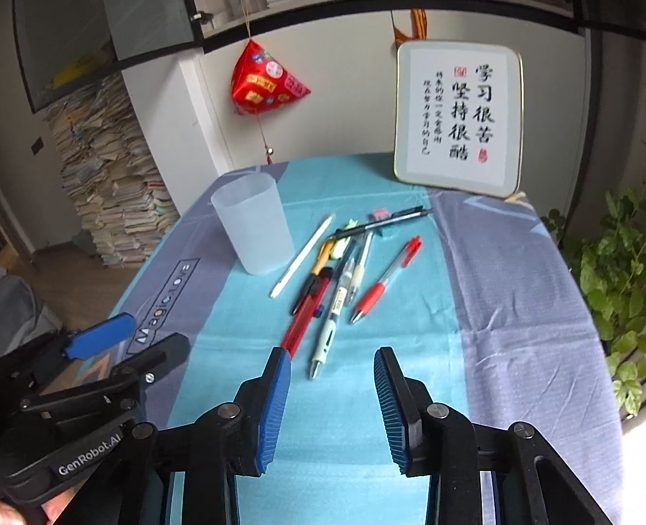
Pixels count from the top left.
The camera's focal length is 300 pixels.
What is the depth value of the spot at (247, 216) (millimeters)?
Approximately 287 millimeters.
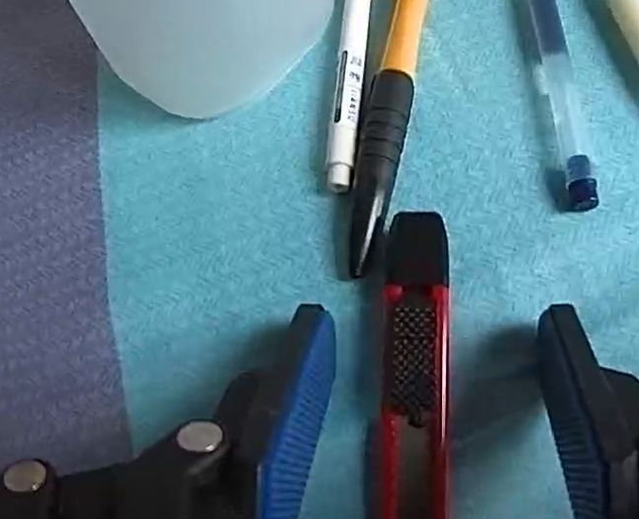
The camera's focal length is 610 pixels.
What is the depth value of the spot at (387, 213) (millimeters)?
Approximately 140 millimeters.
